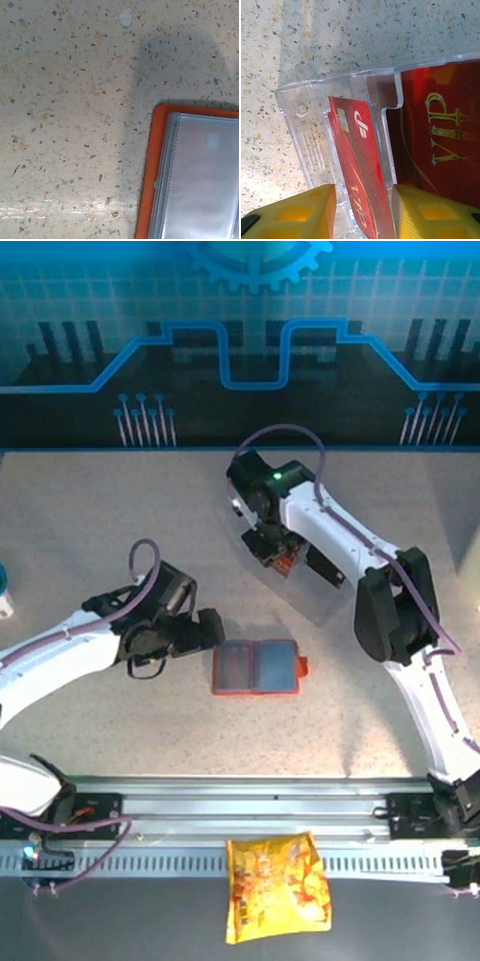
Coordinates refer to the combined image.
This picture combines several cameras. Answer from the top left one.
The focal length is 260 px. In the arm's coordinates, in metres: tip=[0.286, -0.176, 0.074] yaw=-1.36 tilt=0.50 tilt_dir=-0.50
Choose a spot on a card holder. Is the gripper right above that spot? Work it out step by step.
Card holder: pixel (220, 189)
Going straight down, the gripper lands at: (85, 149)
Error right in the picture ≈ 0.086 m
Error up in the picture ≈ -0.032 m
Picture right, in the arm's axes = (cos(yaw), sin(yaw)) = (cos(-1.36), sin(-1.36)) = (0.209, -0.978)
Picture up, in the arm's axes = (-sin(yaw), cos(yaw)) = (0.978, 0.209)
Move = error right × picture right + error up × picture up = 0.086 × (0.209, -0.978) + (-0.032) × (0.978, 0.209) = (-0.013, -0.091) m
New position = tip + move = (0.286, -0.176) + (-0.013, -0.091) = (0.273, -0.267) m
Length of the move = √((-0.013)² + (-0.091)²) = 0.092 m
Lined up (within 0.02 m)? 0.092 ≥ 0.02, so no
